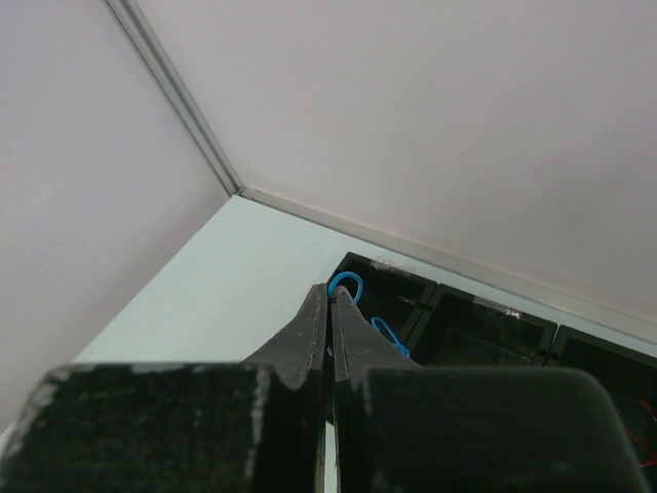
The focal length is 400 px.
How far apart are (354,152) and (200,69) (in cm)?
26.6

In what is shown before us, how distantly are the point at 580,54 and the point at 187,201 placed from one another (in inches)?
25.34

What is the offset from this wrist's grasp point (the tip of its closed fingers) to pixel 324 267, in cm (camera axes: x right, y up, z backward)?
(-1.1, -1.1, -45.0)

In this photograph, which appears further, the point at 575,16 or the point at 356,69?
the point at 356,69

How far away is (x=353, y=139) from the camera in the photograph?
498mm

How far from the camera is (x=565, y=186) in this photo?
1.232ft

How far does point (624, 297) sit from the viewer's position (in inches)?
17.12

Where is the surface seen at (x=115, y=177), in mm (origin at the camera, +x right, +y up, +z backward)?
(-342, 113, -626)

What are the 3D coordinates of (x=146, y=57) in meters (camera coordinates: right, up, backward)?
(-0.278, 0.286, -0.591)

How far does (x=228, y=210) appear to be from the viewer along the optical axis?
0.75 metres

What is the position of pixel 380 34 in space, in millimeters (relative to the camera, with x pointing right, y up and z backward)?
(43, 197, -367)

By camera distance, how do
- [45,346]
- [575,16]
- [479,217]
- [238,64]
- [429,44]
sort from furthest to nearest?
[45,346], [238,64], [479,217], [429,44], [575,16]

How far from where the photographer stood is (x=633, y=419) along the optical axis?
1.222ft

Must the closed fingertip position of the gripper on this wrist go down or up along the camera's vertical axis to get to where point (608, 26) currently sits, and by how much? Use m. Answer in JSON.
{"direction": "up", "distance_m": 0.165}

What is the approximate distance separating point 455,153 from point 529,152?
7.5 centimetres

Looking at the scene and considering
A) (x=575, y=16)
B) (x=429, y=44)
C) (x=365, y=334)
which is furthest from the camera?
(x=429, y=44)

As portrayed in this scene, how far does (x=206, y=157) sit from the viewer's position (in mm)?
738

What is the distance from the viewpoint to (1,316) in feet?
1.85

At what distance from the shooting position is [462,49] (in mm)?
333

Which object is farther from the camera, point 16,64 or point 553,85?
point 16,64

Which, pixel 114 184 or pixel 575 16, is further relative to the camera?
pixel 114 184

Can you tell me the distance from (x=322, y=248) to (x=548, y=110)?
37.2cm

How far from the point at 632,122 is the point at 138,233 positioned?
27.01 inches

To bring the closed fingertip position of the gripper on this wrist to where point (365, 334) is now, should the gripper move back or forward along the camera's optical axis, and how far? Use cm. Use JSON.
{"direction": "back", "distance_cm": 5.3}

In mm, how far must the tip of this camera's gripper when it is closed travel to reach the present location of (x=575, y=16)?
271

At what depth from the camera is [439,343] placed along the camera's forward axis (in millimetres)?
468

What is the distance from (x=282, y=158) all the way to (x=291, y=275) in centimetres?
18.6
